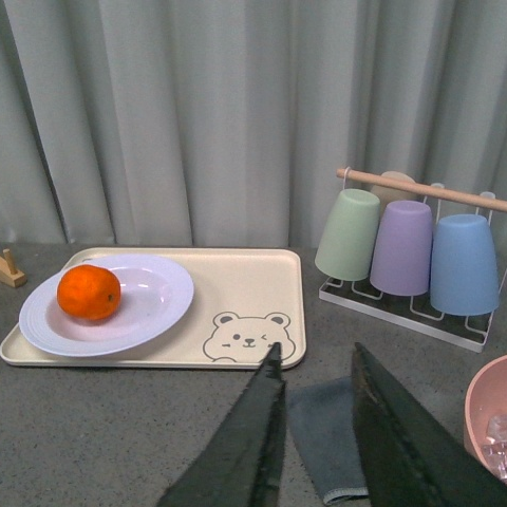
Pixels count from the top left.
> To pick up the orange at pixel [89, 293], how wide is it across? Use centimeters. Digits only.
7.8
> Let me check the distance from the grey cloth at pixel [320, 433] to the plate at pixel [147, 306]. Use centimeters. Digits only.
31.5
